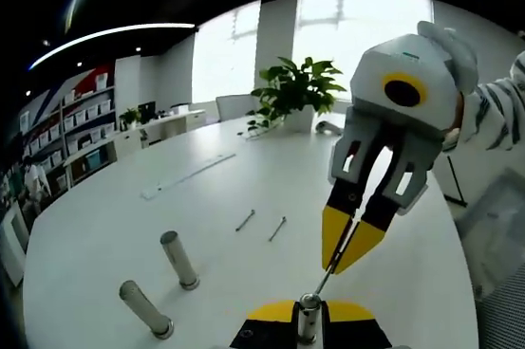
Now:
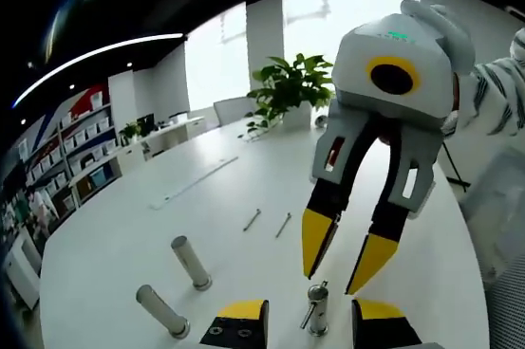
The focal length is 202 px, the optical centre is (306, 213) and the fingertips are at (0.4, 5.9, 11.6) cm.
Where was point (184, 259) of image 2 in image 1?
[173, 256]
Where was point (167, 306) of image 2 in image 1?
[151, 304]
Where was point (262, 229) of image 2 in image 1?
[255, 230]
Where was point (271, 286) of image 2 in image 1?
[262, 290]
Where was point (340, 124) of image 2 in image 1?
[356, 129]
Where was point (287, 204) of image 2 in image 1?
[282, 207]
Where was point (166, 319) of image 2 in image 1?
[149, 317]
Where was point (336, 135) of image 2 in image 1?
[353, 139]
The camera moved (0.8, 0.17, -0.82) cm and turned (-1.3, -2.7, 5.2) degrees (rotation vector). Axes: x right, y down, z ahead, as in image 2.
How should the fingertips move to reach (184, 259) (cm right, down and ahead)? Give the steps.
Same point in image 1: (173, 256)
Lens distortion: too large to triangulate
Estimated depth ≈ 16.7 cm
Right of the camera ≈ -11.9 cm
Down from the camera ≈ 4.5 cm
From the fingertips = (right, down, depth) - fingertips = (-11.9, 4.5, 16.7) - (0.4, 5.9, 11.6) = (-12.3, -1.4, 5.1) cm
Between the fingers? no
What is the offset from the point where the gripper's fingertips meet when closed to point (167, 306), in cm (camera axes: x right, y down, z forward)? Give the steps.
Same point in image 1: (151, 304)
Lens distortion: too large to triangulate
Estimated depth ≈ 13.3 cm
Right of the camera ≈ -12.4 cm
Down from the camera ≈ 8.3 cm
From the fingertips = (right, down, depth) - fingertips = (-12.4, 8.3, 13.3) - (0.4, 5.9, 11.6) = (-12.8, 2.4, 1.7) cm
Between the fingers? no
